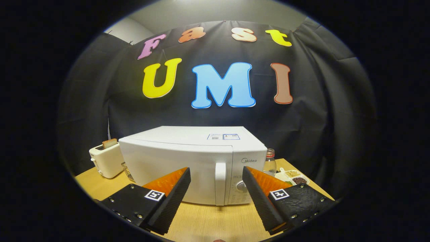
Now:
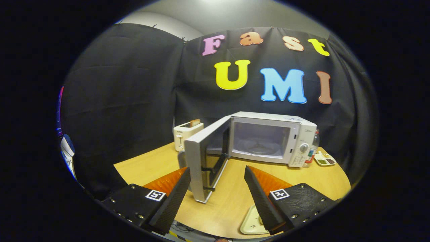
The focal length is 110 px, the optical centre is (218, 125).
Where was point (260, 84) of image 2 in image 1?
[191, 86]
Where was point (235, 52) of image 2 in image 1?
[169, 51]
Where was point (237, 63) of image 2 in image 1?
[166, 63]
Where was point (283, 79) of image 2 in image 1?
[222, 76]
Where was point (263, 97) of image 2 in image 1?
[194, 104]
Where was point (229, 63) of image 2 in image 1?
[159, 64]
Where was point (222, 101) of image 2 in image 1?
[150, 113]
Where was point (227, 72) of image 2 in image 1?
[154, 75]
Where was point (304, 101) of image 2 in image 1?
[252, 103]
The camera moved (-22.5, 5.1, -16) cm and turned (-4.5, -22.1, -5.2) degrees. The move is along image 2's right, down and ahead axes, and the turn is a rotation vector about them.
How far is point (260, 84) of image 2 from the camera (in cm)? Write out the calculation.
In image 1: (191, 86)
Lens distortion: too large to triangulate
Depth by eye ≈ 73.1 cm
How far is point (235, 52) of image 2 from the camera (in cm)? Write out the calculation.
In image 1: (169, 51)
Lens distortion: too large to triangulate
Depth by eye ≈ 77.5 cm
